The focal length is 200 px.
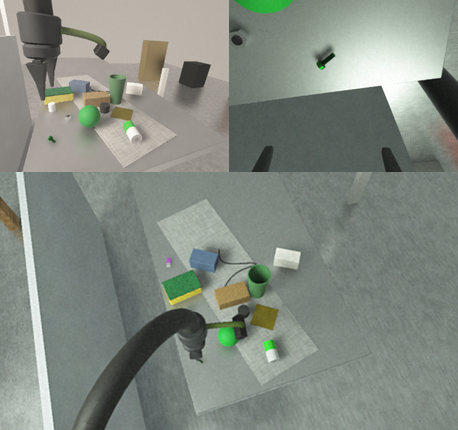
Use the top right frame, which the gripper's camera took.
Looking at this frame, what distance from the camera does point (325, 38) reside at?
234 millimetres

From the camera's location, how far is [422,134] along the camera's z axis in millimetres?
1515

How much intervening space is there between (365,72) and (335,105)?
18.75 inches

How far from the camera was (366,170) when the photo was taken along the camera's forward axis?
19.85 inches

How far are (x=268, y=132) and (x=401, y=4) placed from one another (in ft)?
1.91

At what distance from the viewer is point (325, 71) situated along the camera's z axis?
25.9 centimetres

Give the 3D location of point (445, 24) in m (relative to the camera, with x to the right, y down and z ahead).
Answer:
(0.113, -0.069, 0.236)

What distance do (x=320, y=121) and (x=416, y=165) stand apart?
1324 mm

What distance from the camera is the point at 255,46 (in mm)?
233

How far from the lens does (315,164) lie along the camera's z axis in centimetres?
53.4

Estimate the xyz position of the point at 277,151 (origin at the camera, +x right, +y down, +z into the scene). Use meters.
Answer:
(-0.197, 0.194, 0.581)

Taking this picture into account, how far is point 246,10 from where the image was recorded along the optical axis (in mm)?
210

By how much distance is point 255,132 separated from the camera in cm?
65.4

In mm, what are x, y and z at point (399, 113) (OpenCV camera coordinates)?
(374, 187, 1389)

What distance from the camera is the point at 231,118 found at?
0.73 metres
